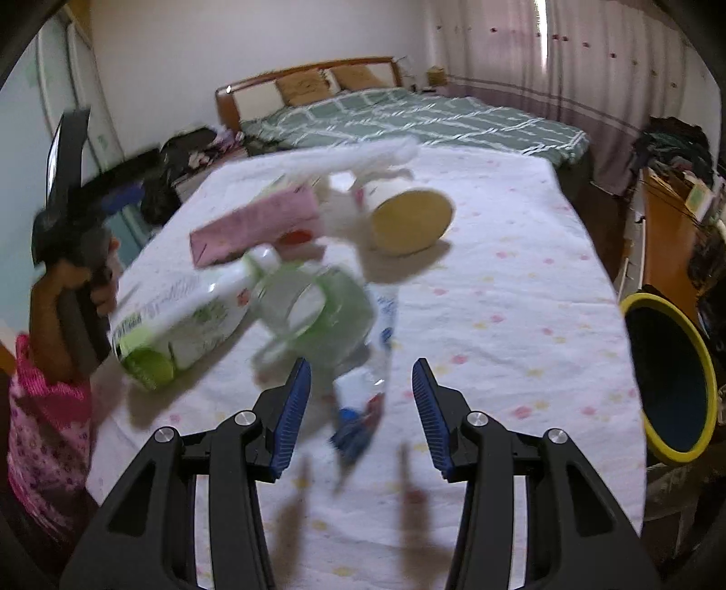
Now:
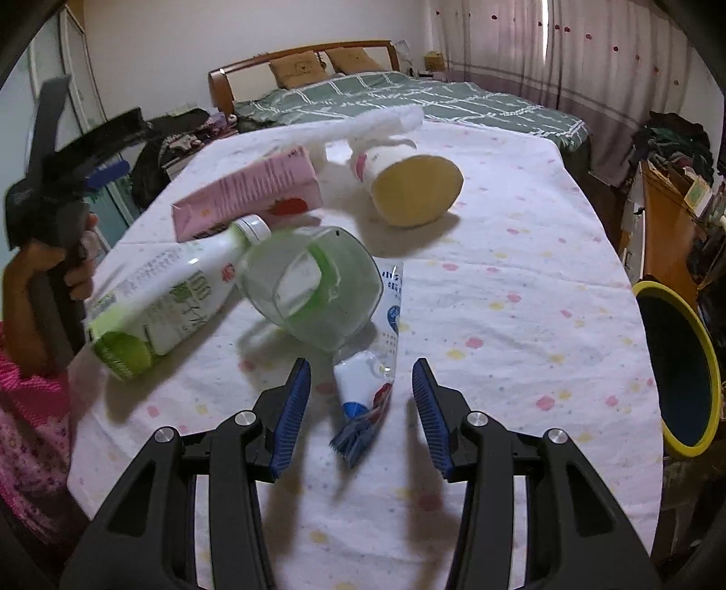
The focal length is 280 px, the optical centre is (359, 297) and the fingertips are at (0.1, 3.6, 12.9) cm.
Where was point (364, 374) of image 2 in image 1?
[359, 386]
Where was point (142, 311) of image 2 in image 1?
[166, 331]
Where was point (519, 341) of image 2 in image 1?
[501, 357]
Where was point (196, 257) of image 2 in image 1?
[214, 284]
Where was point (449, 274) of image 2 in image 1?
[439, 298]
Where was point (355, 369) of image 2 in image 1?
[352, 382]
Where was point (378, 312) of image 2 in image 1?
[373, 334]
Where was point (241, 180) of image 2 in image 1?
[252, 214]
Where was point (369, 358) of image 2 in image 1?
[364, 373]
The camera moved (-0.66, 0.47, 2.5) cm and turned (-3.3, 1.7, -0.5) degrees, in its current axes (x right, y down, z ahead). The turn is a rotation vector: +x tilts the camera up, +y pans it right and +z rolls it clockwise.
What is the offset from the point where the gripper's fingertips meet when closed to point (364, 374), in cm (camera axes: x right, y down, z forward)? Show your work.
In image 1: (359, 386)
Lens distortion: small
With the camera's turn undone = (359, 386) rotated by (3.3, -1.7, 0.5) degrees = (350, 369)
Shift in x = 350 - 364 = -14 px
Pixels from centre = 350 - 359 = -9 px
Depth = (focal length × move right - pixels from centre × move ahead) / shift = (280 × (-0.66) - (-9) × 2.5) / (-14) = (-184.8 - (-22.5)) / (-14) = -162.3 / (-14) = 11.6 cm
Right of the camera = (x - centre x) × depth / focal length = (364 - 359) × 11.6 / 280 = 0.2 cm
Down from the camera = (y - centre y) × depth / focal length = (374 - 297) × 11.6 / 280 = 3.2 cm
From the fingertips = (right, down, depth) - fingertips = (0.2, 3.2, 11.6) - (0.1, 3.6, 12.9) = (0.1, -0.4, -1.3) cm
Is that point where the fingertips would close? yes
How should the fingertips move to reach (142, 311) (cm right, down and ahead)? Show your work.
In image 1: (166, 331)
Lens distortion: too large to triangulate
Estimated depth ≈ 13.0 cm
Right of the camera ≈ -13.1 cm
Down from the camera ≈ 0.8 cm
From the fingertips = (right, down, depth) - fingertips = (-13.1, 0.8, 13.0) - (0.1, 3.6, 12.9) = (-13.2, -2.8, 0.1) cm
Is that point where the fingertips would close? no
